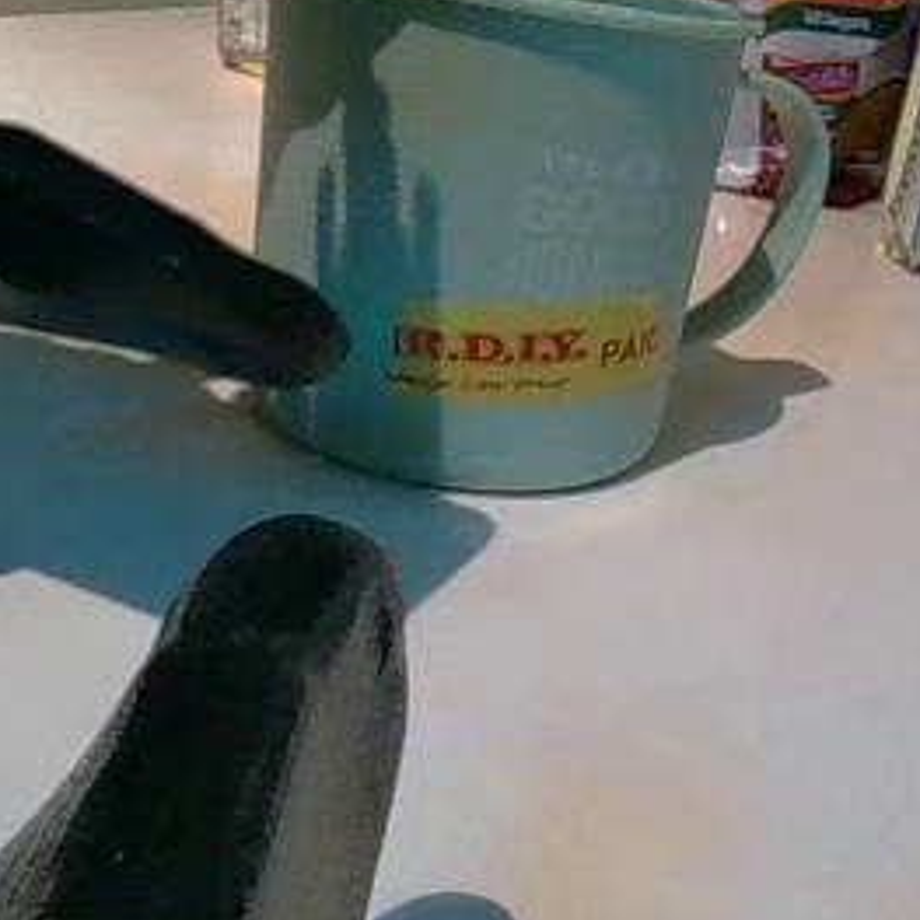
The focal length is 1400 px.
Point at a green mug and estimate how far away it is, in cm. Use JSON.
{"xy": [498, 218], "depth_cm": 21.4}
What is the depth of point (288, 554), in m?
0.10
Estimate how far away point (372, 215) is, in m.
0.22
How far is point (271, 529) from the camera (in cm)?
10.0
